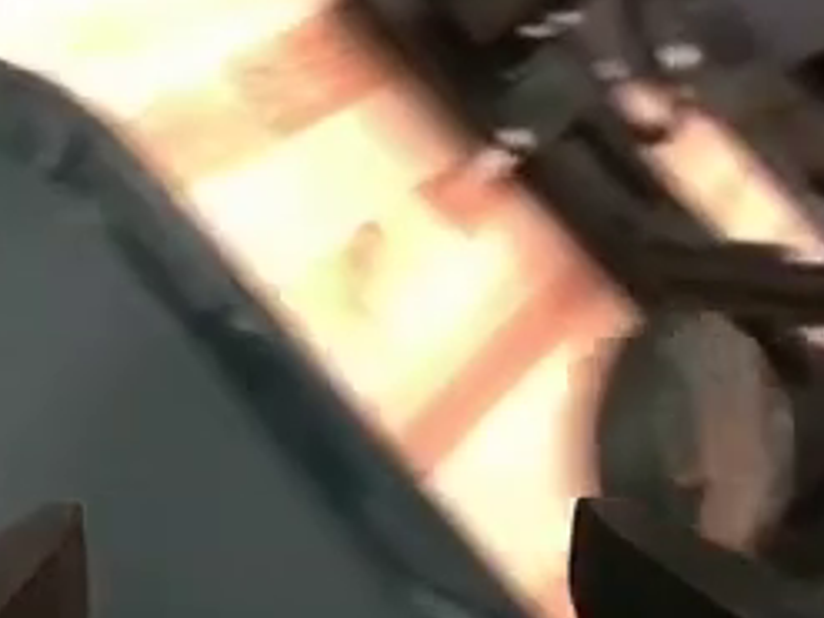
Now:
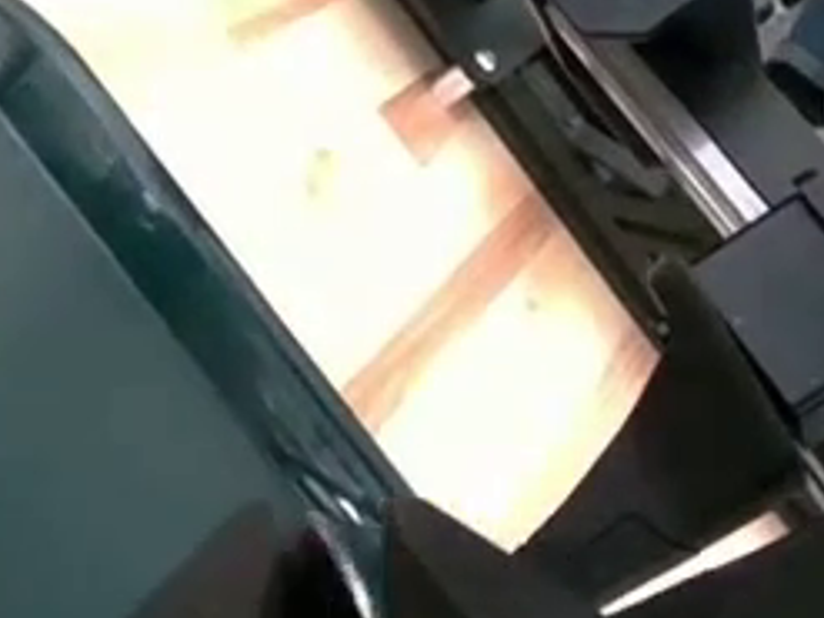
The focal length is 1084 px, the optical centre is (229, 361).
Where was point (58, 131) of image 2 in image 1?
[115, 214]
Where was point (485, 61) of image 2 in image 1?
[521, 137]
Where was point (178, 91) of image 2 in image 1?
[226, 178]
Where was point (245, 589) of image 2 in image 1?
on the gripper
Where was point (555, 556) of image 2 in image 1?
moved
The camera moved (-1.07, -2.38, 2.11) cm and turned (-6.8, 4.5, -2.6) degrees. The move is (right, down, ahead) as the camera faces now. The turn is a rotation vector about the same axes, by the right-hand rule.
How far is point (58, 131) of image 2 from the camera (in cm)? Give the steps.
In image 1: (115, 214)
Lens distortion: small
With the camera's turn undone = (115, 214) rotated by (6.8, -4.5, 2.6) degrees = (34, 70)
Disparity in y = 70 - 131 = -61 px
Pixels from centre = 70 - 361 = -291 px
Depth = (focal length · move down - pixels from centre · move ahead) / disparity = (1084 · (-2.38) - (-291) · 2.11) / (-61) = (-2579.92 - (-614.01)) / (-61) = -1965.91 / (-61) = 32.2 cm
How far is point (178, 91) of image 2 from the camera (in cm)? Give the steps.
In image 1: (226, 178)
Lens distortion: small
With the camera's turn undone = (226, 178) rotated by (6.8, -4.5, 2.6) degrees = (151, 40)
Disparity in y = 40 - 91 = -51 px
Pixels from centre = 40 - 361 = -321 px
Depth = (focal length · move down - pixels from centre · move ahead) / disparity = (1084 · (-2.38) - (-321) · 2.11) / (-51) = (-2579.92 - (-677.31)) / (-51) = -1902.61 / (-51) = 37.3 cm
